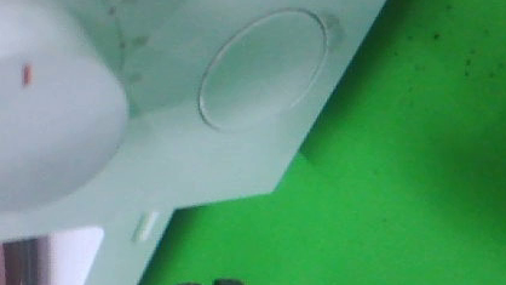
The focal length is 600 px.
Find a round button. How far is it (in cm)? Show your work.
Pixel: (263, 70)
Endpoints: (200, 107), (324, 33)
Size in pixels = √((324 − 200)² + (107 − 33)²) = 144 px
Physical size ≈ 3.2 cm
Distance = focal length × physical size ÷ size in pixels = 600 × 3.2 ÷ 144 = 13.3 cm
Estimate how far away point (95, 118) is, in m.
0.097
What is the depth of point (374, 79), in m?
0.167
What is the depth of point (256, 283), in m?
0.217
